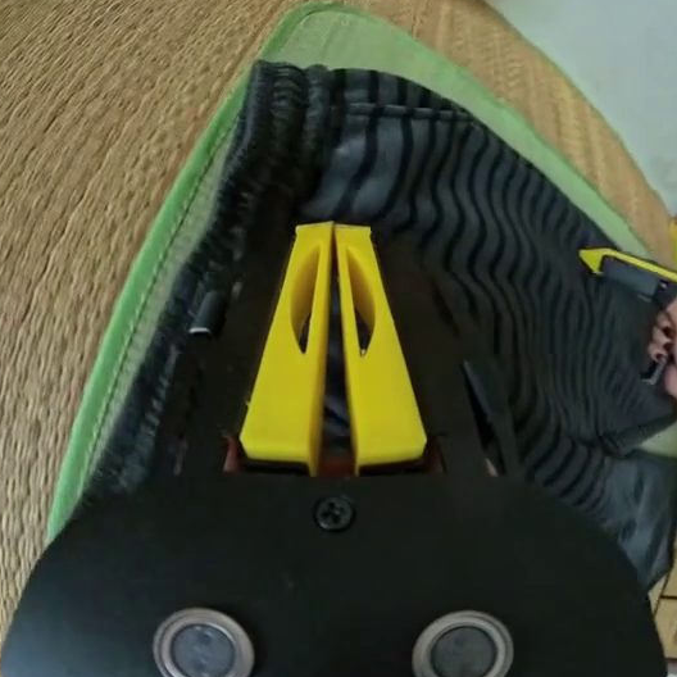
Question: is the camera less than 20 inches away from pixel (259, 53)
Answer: Yes.

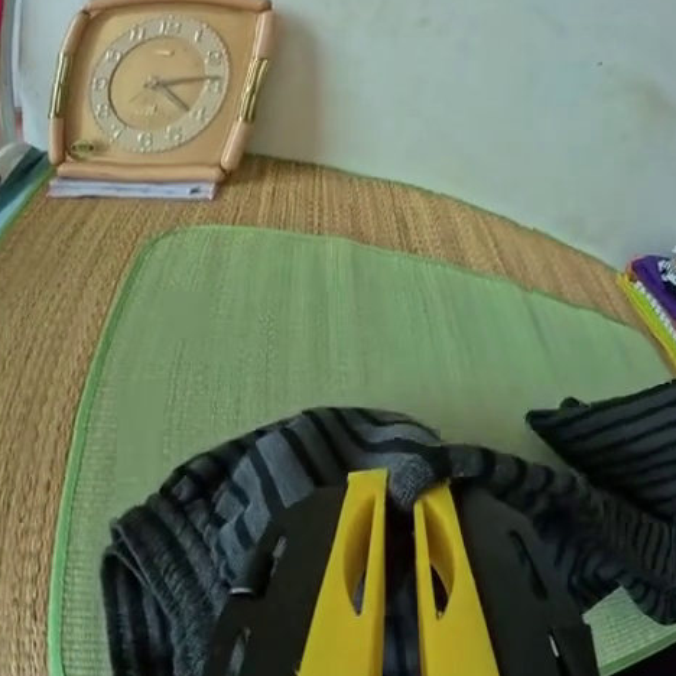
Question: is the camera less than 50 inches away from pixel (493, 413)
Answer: Yes.

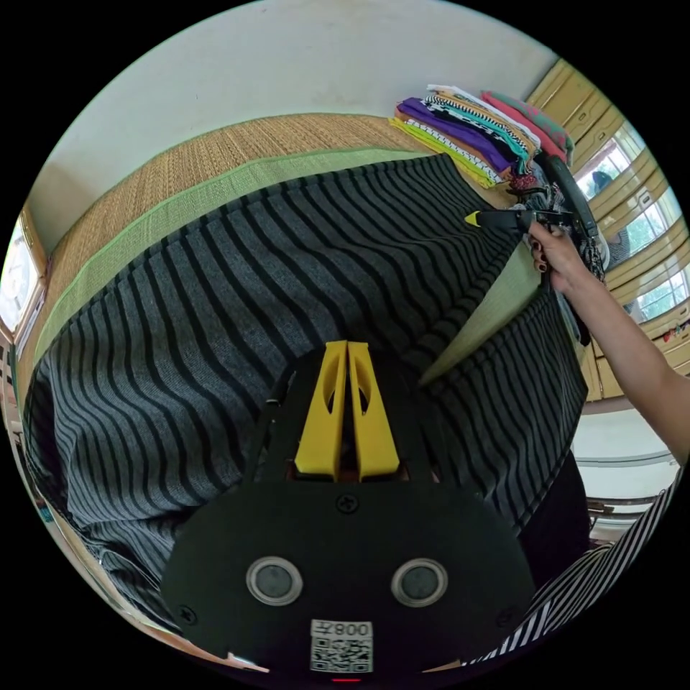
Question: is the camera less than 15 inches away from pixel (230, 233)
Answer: Yes.

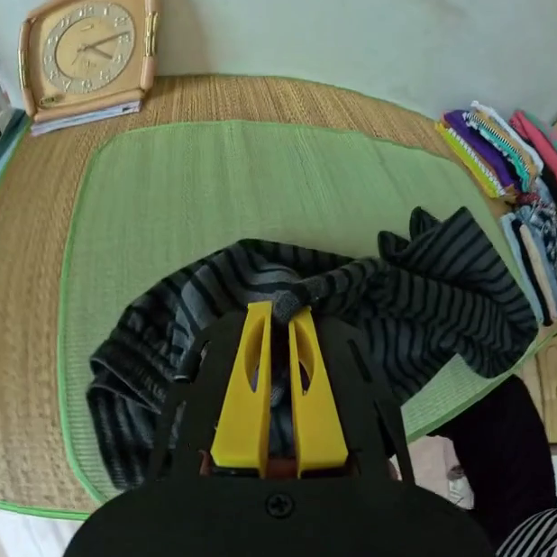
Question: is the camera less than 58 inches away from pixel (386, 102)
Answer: Yes.

